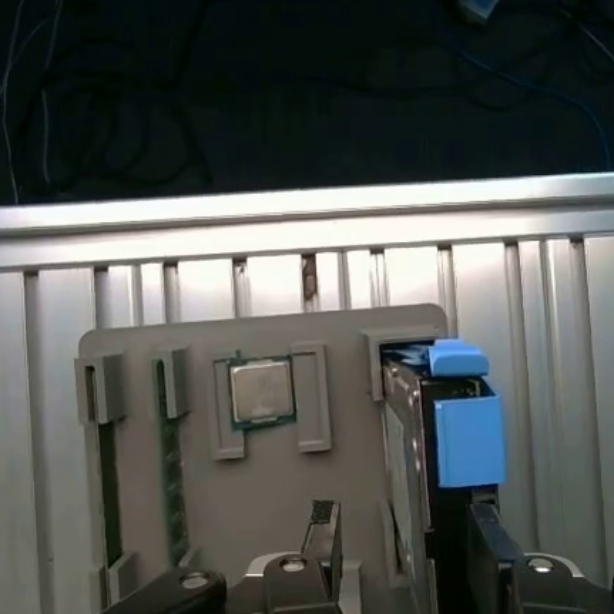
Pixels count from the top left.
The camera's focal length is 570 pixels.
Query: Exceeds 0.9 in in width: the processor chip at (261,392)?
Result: yes
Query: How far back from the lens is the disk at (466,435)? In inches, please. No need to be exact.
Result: Somewhere near 7 in.
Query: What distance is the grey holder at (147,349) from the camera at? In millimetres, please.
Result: Estimated at 315 mm.
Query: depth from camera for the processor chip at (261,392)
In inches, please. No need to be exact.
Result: It's 12 in away.
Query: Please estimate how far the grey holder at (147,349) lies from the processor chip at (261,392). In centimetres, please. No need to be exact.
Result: That's roughly 7 cm.
